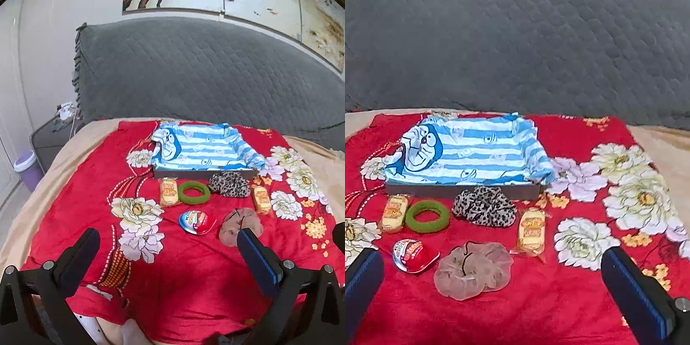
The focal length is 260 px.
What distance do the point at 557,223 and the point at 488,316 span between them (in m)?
0.197

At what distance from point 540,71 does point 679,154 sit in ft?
1.703

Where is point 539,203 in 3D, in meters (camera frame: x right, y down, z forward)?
(0.040, 0.056, 0.476)

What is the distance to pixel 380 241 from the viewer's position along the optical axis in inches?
14.88

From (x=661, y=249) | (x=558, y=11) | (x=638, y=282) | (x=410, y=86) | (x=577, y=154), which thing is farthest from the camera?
(x=410, y=86)

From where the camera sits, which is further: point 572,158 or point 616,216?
point 572,158

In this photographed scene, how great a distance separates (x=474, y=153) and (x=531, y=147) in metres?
0.145

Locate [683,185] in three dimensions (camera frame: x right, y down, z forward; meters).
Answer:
(0.416, 0.032, 0.558)

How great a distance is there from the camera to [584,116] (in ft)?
2.902

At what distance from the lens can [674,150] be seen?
0.705 meters

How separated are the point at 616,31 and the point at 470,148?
0.631 metres

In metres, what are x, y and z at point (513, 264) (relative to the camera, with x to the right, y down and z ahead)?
(-0.004, 0.133, 0.363)

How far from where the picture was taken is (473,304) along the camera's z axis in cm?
30.4

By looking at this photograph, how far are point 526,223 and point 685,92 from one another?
0.856 metres

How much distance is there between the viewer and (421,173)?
0.547 metres

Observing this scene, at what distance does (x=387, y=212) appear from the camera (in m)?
0.410

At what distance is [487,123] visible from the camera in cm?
65.3

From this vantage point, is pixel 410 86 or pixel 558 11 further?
pixel 410 86

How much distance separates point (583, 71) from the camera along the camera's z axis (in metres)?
0.818

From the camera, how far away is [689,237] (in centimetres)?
41.7

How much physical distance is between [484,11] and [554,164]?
56.0cm

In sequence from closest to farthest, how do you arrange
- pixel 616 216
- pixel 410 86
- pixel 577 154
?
pixel 616 216, pixel 577 154, pixel 410 86
